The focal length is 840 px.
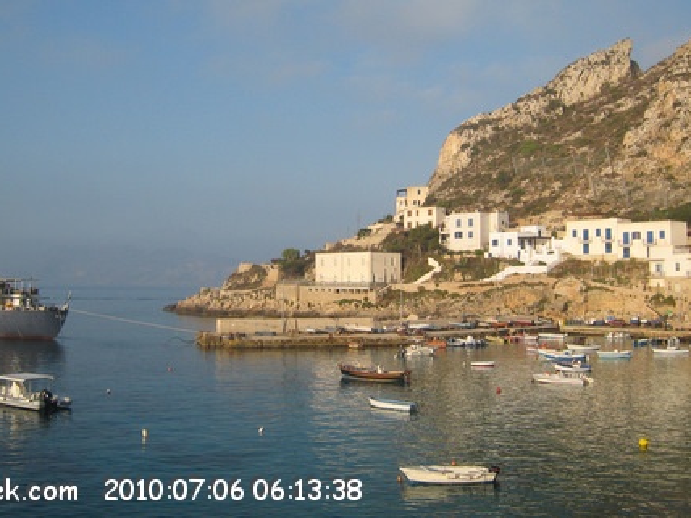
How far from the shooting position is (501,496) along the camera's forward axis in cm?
2551

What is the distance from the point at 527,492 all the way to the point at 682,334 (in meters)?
47.1

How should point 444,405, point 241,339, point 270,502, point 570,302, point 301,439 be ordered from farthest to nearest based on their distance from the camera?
point 570,302, point 241,339, point 444,405, point 301,439, point 270,502

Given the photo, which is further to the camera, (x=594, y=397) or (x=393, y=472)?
(x=594, y=397)

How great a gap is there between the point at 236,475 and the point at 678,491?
45.9 feet

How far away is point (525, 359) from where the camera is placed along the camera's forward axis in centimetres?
5817

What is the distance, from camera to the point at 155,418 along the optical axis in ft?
119

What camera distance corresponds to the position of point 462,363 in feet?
182

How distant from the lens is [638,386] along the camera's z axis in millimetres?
45500

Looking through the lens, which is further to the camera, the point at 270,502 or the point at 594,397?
the point at 594,397

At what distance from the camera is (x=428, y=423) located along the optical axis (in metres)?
35.8

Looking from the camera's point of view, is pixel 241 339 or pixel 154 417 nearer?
pixel 154 417

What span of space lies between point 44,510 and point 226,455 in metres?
7.42

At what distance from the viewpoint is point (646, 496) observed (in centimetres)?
2550

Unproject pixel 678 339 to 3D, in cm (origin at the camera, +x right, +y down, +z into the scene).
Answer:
(2625, 636, 6648)

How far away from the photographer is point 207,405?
130ft

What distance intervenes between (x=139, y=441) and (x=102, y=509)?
787 cm

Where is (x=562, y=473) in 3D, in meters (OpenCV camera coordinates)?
(7.17, 7.09, 27.82)

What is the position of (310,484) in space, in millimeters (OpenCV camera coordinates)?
(-1102, 7159, 26548)

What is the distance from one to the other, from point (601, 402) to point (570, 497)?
54.5ft

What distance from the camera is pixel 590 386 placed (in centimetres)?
4568

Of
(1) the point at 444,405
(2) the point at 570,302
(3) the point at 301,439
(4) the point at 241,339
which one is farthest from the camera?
(2) the point at 570,302

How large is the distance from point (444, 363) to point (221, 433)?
25.0 m
